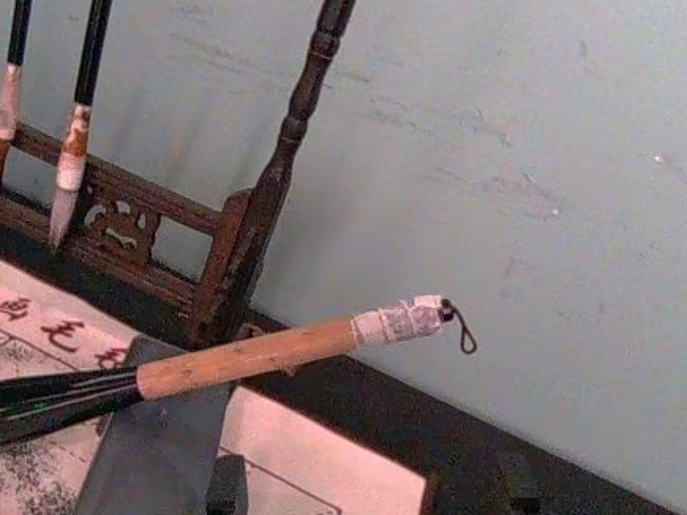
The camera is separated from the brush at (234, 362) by 22.1 cm.
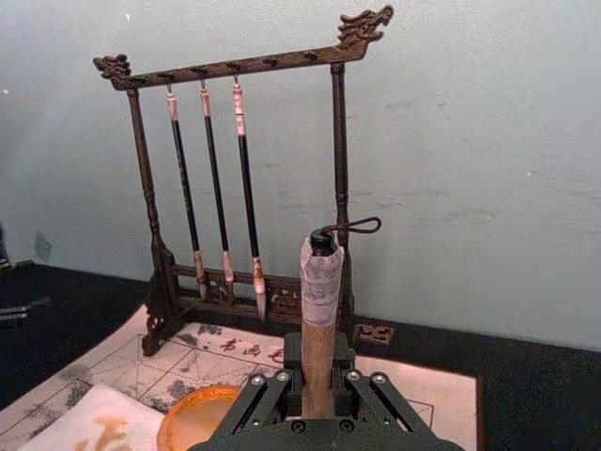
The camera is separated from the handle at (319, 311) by 12.5 cm.
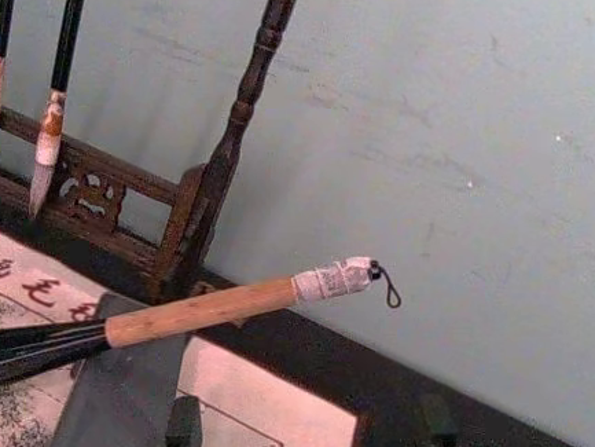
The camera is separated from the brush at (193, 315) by 22.0 cm.
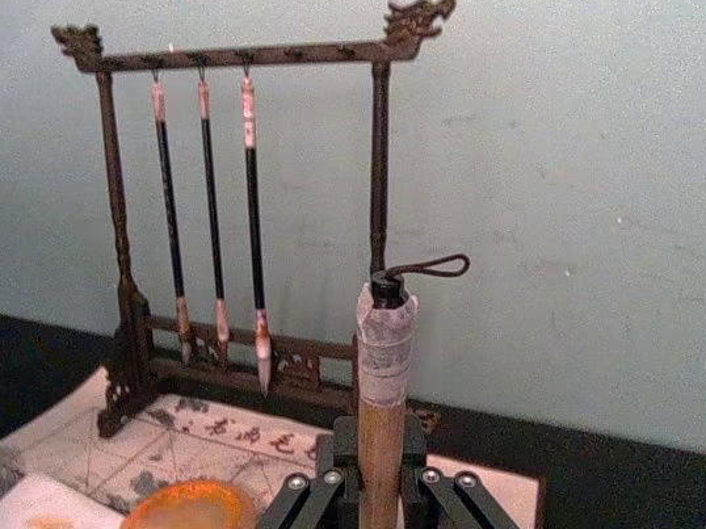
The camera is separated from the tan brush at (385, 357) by 12.0 cm.
